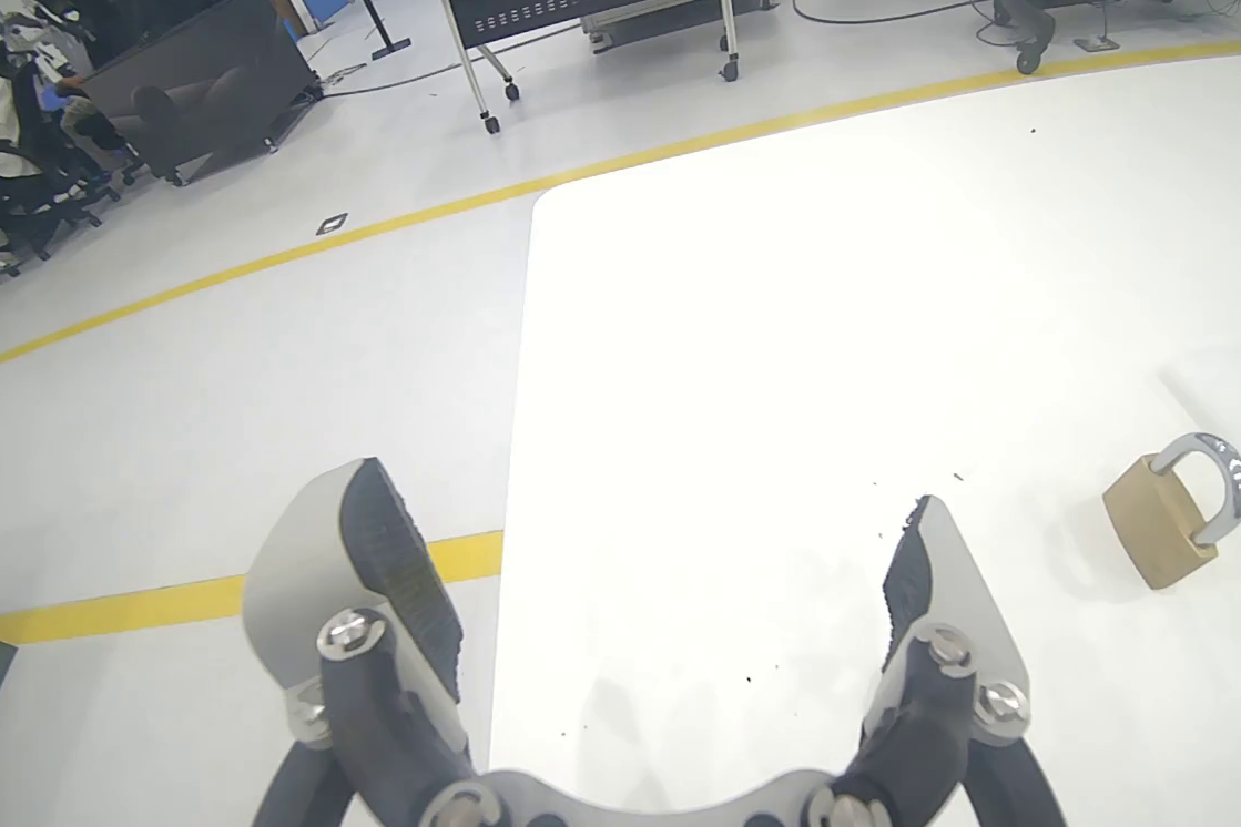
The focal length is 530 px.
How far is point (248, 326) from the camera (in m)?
1.709
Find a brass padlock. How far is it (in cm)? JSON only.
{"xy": [1158, 523], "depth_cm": 19.6}
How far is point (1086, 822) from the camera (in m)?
0.168
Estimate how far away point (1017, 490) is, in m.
0.235
